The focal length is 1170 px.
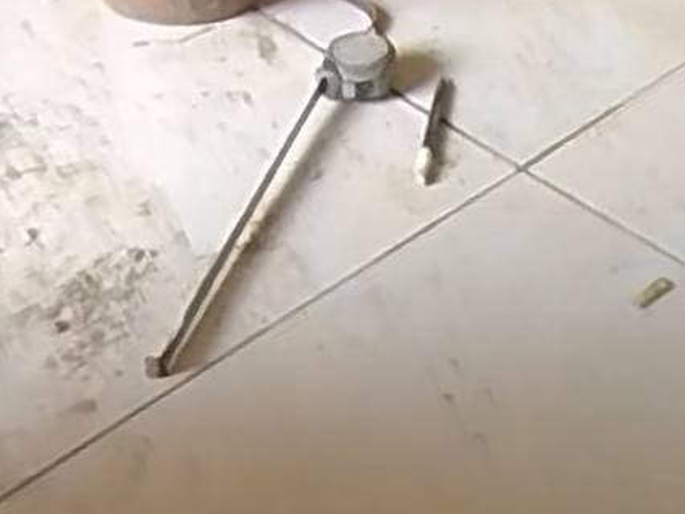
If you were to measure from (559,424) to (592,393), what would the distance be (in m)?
0.04

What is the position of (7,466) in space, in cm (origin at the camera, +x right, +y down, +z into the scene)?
(-19.1, 11.9, 70.3)

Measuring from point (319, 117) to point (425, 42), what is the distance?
0.555ft

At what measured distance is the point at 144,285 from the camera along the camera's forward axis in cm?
82.4

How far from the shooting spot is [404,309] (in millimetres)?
802

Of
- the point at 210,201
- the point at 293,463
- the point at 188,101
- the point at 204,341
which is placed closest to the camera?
the point at 293,463

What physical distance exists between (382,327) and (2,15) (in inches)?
21.04

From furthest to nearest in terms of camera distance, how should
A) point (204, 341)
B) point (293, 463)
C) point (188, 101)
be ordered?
point (188, 101) → point (204, 341) → point (293, 463)

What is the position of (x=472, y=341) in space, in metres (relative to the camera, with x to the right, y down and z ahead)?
(0.086, 0.056, 0.775)

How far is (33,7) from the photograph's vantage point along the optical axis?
111.3 cm

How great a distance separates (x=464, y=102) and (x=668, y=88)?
18.9 centimetres

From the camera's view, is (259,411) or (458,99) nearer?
(259,411)

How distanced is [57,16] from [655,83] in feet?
1.83

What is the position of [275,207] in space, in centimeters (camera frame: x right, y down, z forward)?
(-5.0, -3.7, 88.6)

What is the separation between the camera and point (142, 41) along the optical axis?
3.533 ft

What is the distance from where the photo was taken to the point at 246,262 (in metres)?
0.83

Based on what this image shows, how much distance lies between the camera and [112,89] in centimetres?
102.2

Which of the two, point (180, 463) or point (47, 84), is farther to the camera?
point (47, 84)

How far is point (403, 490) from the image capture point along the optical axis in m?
0.69

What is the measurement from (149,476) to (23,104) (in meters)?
0.41

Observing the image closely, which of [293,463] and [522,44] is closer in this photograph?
[293,463]

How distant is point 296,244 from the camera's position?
0.85 metres

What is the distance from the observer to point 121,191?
0.90 meters
